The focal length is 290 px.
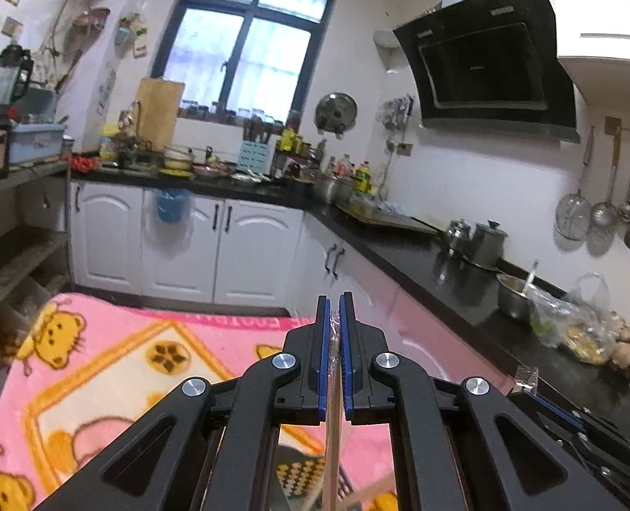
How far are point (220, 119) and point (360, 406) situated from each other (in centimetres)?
196.1

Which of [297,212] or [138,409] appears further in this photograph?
[297,212]

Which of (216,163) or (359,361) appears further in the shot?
(216,163)

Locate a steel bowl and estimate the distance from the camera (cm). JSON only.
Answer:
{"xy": [514, 300], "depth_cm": 52.3}

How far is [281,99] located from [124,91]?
3.679ft

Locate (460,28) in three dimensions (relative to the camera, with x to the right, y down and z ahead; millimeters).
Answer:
(581, -914, 773)

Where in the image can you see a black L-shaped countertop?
(423,262)

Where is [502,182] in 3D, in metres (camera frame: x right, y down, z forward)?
(0.781, -0.298, 0.984)

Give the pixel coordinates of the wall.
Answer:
(602,263)

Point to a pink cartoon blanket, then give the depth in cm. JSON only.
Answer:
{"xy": [120, 360], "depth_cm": 41.2}

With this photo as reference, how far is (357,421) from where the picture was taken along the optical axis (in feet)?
0.22

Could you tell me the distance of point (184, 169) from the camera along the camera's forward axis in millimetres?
1427

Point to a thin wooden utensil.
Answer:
[332,429]

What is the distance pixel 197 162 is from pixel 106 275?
34.66 inches

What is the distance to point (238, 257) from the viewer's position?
1444mm

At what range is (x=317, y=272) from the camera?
1.27m

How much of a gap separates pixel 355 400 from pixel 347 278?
96.3 centimetres

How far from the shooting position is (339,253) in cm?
109.4

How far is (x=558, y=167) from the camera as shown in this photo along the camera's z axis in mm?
729

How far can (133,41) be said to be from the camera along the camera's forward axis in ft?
3.87

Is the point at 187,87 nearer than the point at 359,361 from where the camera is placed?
No

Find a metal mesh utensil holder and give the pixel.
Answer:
[302,476]

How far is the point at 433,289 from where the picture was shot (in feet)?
2.08
